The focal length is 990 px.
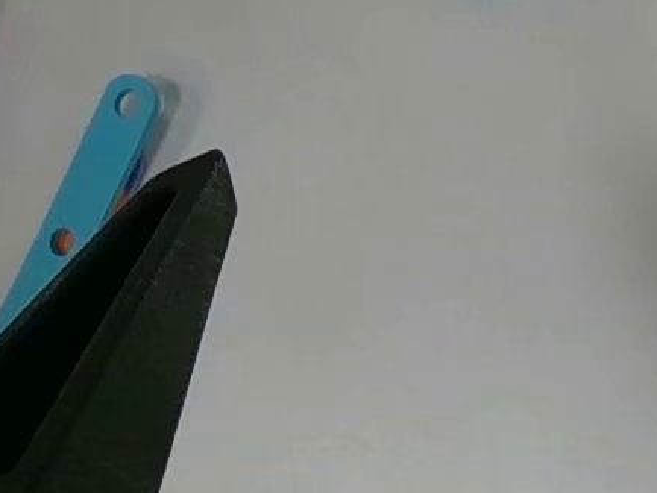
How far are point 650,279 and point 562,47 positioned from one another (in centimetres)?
7.9

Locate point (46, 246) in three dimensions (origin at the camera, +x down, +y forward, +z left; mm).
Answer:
(0, 350, 89)

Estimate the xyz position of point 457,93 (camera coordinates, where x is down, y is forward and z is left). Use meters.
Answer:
(-0.049, 0.316, -0.042)

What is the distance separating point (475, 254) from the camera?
1.004 ft

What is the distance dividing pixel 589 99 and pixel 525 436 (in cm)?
10.5

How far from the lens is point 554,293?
0.967ft

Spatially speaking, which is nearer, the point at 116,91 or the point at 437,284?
the point at 437,284

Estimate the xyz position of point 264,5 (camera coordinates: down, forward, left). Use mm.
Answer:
(-82, 346, 20)

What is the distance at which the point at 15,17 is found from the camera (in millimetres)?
383

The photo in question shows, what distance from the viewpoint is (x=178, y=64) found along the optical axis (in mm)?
355

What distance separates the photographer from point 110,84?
1.143 ft

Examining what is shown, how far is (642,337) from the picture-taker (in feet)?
0.928

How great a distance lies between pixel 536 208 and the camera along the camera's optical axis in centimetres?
30.1

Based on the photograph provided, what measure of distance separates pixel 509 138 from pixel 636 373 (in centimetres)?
8.3

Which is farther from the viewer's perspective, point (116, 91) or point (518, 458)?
point (116, 91)

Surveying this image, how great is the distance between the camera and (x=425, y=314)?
309mm

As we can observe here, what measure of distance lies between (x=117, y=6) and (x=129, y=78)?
0.120ft

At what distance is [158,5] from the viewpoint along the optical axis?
362 mm

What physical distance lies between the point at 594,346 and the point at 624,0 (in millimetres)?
110

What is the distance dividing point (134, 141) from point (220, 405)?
0.091 metres
